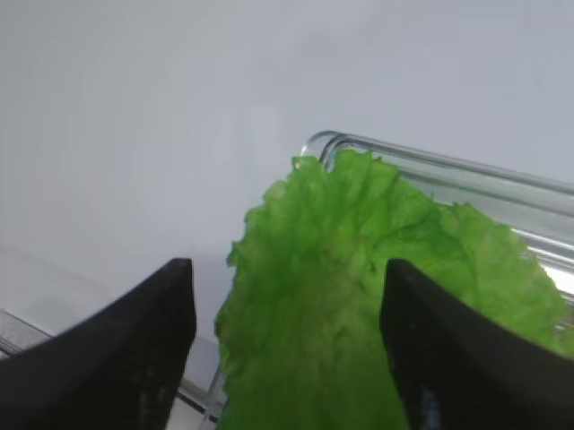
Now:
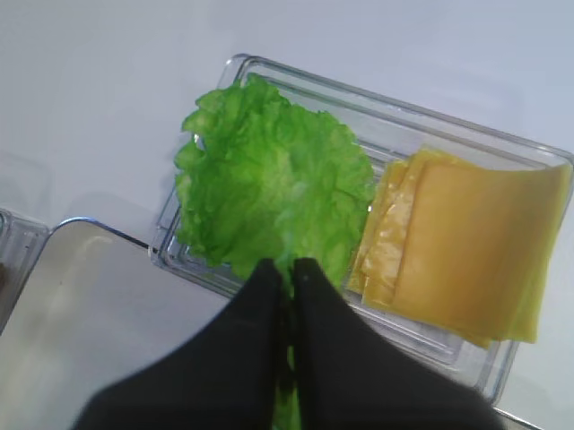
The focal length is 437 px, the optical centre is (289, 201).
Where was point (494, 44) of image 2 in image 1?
out of view
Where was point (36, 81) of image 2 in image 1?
[100, 185]
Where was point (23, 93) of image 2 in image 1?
[87, 199]
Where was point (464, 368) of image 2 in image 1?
out of view
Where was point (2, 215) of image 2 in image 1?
hidden
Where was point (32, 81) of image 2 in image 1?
[96, 185]
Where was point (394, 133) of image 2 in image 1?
out of view
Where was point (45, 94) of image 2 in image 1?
[108, 199]
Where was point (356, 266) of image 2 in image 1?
out of view
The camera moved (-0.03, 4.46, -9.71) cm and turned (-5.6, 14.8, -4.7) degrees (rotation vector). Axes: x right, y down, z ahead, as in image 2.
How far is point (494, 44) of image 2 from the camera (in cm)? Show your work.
Match in image 1: out of view, so can't triangulate
Depth ≈ 30.8 cm
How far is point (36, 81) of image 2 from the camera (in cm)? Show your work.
Match in image 1: (100, 185)
Lens distortion: small
Without the rotation = (100, 185) rotated by (5.6, -14.8, 4.7) degrees = (-54, 112)
Shift in x = -54 − 36 = -90 px
Pixels from centre = -54 − 289 = -343 px
Depth = (focal length × move right − pixels from centre × move ahead) ÷ shift = (437 × (-0.03) − (-343) × (-9.71)) ÷ (-90) = (-13.11 − 3330.53) ÷ (-90) = -3343.64 ÷ (-90) = 37.2 cm
